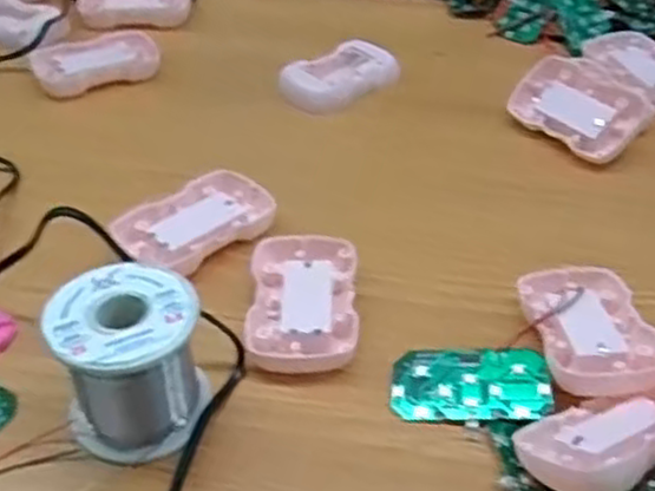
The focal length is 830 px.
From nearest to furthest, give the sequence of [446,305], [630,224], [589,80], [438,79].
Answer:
[446,305] → [630,224] → [589,80] → [438,79]

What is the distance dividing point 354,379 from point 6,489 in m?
0.160

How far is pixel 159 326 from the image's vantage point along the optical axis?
1.139 ft

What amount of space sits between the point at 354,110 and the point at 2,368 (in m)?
0.292

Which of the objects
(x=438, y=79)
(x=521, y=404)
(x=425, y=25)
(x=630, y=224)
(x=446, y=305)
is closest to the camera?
(x=521, y=404)

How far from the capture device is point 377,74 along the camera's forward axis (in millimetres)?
611

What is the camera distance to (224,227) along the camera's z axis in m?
0.471

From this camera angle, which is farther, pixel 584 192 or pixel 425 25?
pixel 425 25

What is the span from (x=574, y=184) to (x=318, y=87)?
7.59 inches

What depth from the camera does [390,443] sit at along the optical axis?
374 millimetres

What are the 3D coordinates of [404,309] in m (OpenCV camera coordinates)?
(0.040, 0.034, 0.431)

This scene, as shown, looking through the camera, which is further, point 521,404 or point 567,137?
point 567,137

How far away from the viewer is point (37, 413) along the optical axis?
0.389 m

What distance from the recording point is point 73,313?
351 mm

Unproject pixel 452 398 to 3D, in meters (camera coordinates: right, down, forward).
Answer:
(0.059, 0.072, 0.388)

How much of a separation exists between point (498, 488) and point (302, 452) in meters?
0.086

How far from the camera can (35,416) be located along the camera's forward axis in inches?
15.29

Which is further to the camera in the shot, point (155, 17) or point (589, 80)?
point (155, 17)

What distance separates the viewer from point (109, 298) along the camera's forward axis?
35.8 centimetres

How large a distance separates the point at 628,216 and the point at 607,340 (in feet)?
0.475

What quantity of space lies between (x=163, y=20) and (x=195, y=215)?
0.279 m

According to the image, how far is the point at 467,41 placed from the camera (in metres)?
0.669

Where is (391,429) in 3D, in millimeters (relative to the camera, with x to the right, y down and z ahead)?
(29, 84, 380)
